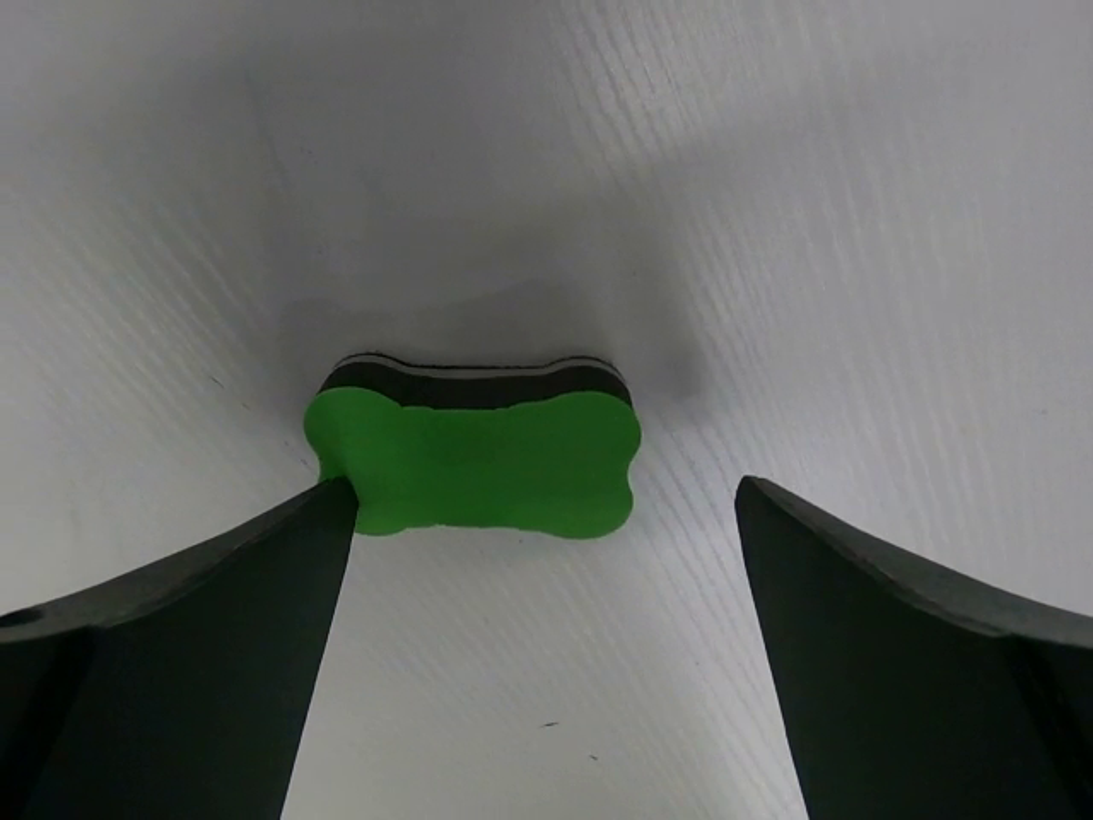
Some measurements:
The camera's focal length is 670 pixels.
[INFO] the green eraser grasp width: 37 millimeters
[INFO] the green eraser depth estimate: 148 millimeters
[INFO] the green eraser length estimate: 72 millimeters
